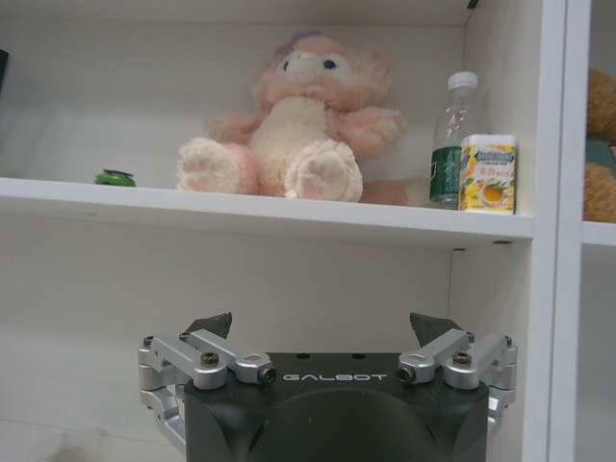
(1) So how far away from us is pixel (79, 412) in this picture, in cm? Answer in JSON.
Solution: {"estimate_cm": 59}
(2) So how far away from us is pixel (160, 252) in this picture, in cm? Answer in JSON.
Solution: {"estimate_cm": 59}
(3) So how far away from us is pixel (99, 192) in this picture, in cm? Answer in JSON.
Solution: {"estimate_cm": 35}
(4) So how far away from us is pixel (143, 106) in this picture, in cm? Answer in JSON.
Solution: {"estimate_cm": 62}
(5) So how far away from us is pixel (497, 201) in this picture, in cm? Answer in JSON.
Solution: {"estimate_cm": 34}
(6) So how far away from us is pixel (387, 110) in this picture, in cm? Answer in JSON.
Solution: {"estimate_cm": 44}
